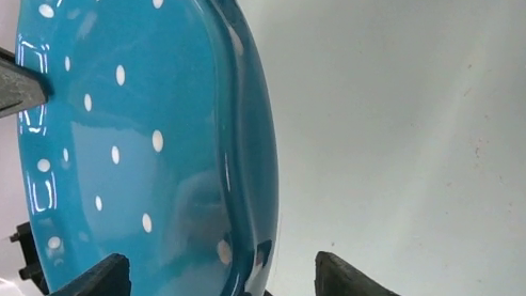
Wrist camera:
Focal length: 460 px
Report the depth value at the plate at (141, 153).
17 cm
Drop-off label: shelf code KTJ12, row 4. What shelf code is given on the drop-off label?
The shelf code is KTJ12.
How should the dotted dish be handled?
Gently, with a steady grip on its rim.
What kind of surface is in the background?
It is a plain, pale grey or whitish surface with a few small specks.
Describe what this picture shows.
A shiny blue dish with white dots is seen up close, tilted on its side over a pale surface, with dark gripper parts at the edges of the view.
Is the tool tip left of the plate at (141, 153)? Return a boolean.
false
